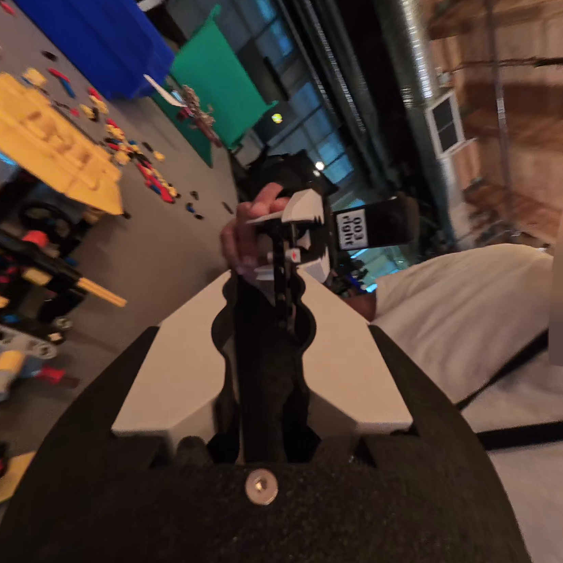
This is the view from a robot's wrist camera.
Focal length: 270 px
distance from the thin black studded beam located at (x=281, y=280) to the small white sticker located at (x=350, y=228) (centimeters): 17.2
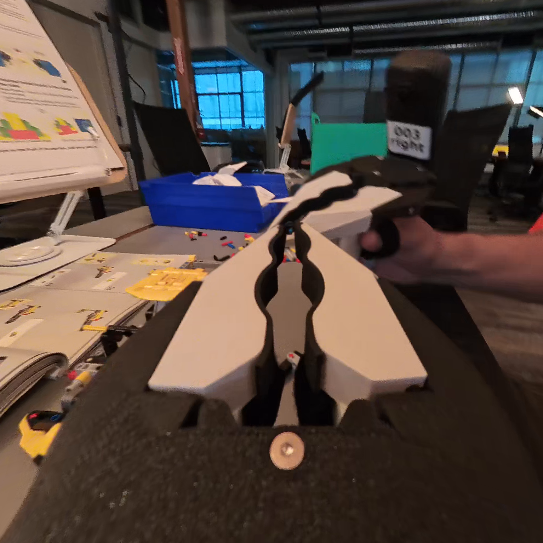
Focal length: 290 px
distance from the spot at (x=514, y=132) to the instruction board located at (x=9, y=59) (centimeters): 423.9
